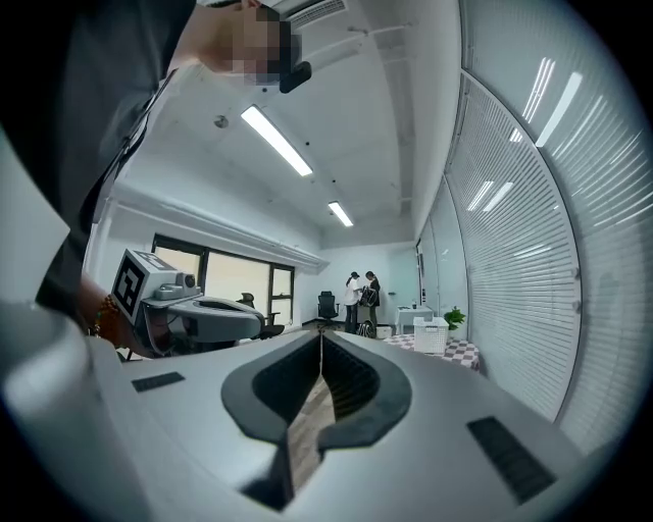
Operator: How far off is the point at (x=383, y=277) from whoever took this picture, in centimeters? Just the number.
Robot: 443.9
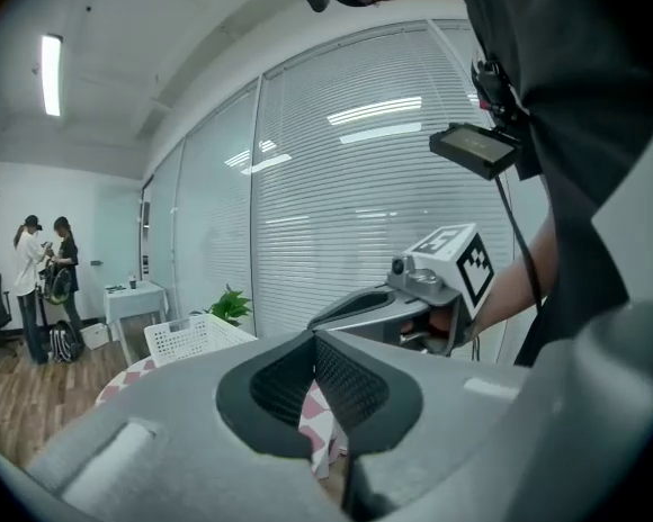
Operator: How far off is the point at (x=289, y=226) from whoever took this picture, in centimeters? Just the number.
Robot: 74.2
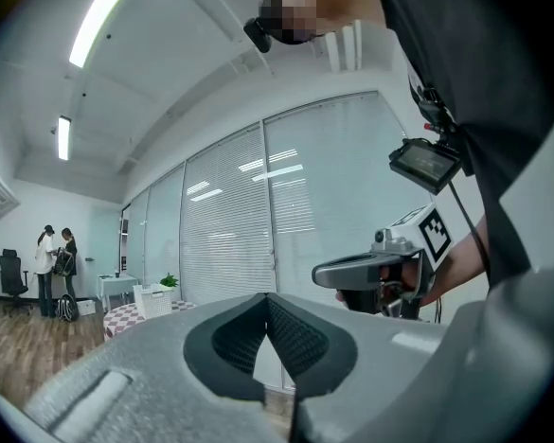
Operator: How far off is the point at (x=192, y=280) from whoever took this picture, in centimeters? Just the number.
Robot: 125.1
